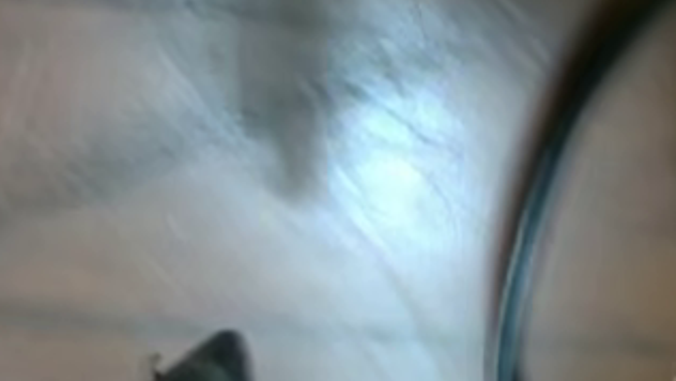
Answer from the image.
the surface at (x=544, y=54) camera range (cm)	9
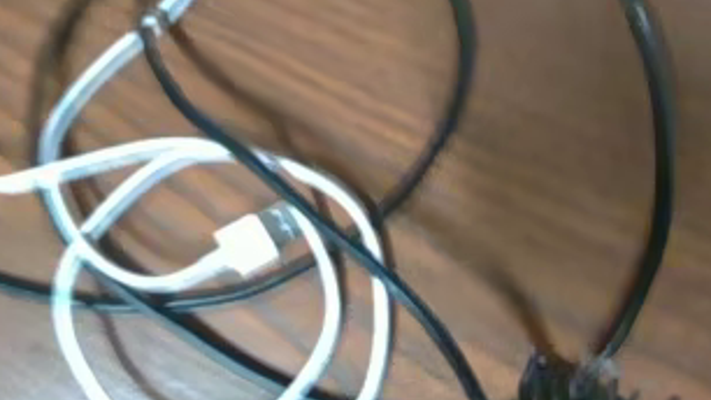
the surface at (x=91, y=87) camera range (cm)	25
